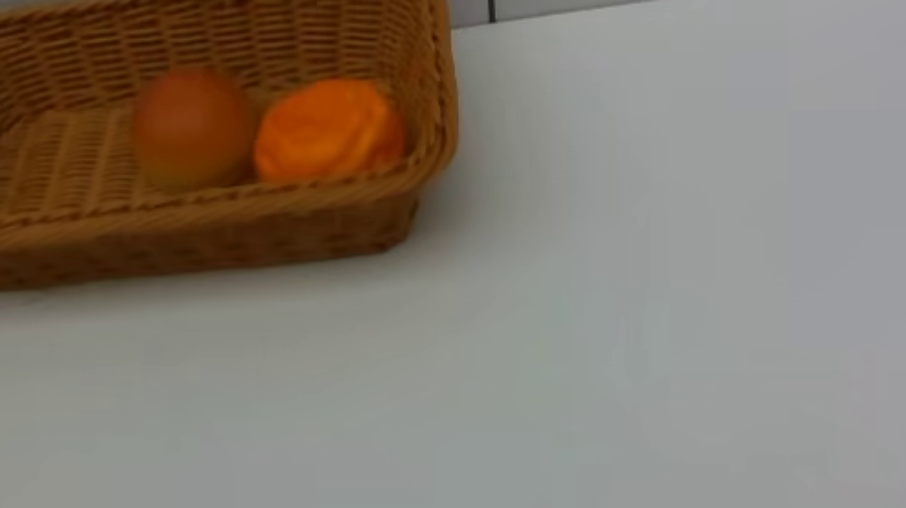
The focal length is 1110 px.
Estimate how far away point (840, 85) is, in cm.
57.8
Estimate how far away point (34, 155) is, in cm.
63.7
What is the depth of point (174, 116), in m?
0.555
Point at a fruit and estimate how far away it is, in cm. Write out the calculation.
Position in the image: (336, 127)
Edges: (257, 137), (400, 120)
Size in the image = sqrt((400 - 257)^2 + (137 - 120)^2) = 144 px
Real size: about 6.9 cm
Depth = focal length * real size / size in the image = 1110 * 6.9 / 144 = 53.2 cm
